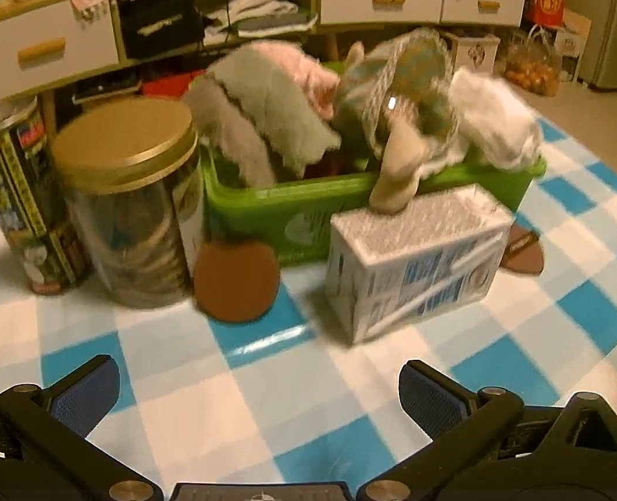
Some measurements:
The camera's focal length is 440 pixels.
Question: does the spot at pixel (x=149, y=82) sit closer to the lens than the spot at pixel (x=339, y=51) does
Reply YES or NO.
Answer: YES

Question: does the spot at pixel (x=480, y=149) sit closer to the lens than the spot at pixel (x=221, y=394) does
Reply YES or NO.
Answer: NO

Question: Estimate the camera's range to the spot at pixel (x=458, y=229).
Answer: 8.9 in

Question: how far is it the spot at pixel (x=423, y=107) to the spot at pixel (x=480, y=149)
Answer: 2.1 in

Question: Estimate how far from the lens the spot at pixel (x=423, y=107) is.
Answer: 10.0 in

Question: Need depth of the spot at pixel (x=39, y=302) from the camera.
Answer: 10.0 in

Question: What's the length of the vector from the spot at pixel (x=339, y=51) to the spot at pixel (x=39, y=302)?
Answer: 50.4 in

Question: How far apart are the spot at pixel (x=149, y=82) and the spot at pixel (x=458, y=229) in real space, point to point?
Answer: 39.9 in

